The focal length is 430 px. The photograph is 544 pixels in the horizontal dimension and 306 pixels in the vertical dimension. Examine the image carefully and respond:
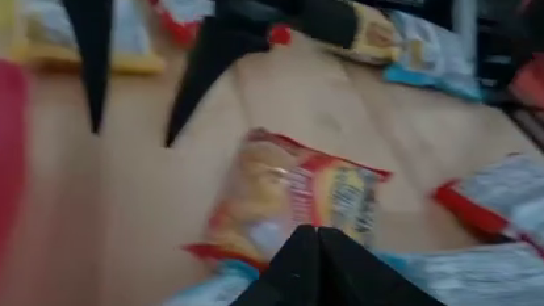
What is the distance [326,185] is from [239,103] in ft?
0.52

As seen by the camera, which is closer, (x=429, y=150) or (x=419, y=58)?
(x=429, y=150)

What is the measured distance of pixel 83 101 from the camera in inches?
13.75

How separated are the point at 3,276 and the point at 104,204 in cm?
7.0

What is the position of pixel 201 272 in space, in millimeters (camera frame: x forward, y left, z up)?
(255, 42, -72)

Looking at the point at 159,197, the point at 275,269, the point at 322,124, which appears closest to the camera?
the point at 275,269

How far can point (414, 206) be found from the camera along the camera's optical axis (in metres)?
0.35

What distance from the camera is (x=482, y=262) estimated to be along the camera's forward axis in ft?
0.88

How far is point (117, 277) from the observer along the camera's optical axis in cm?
24.0

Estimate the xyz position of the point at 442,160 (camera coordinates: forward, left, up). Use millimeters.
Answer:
(412, -167, -8)

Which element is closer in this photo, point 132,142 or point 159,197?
point 159,197

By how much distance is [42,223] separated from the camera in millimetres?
255

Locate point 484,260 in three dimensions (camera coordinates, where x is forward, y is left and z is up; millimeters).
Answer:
(269, -138, -70)

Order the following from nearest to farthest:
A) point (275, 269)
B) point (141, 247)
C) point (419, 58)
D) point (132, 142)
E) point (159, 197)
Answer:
1. point (275, 269)
2. point (141, 247)
3. point (159, 197)
4. point (132, 142)
5. point (419, 58)

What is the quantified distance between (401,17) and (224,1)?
0.41 meters

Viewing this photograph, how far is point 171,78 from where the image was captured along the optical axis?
0.41m

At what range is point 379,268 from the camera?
7.8 cm

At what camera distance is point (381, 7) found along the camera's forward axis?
67.2 centimetres

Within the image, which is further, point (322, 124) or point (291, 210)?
point (322, 124)

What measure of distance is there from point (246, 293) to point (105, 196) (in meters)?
0.24

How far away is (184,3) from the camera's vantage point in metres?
0.45

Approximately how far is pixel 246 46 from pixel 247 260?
4.43 inches

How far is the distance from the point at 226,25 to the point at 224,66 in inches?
0.76
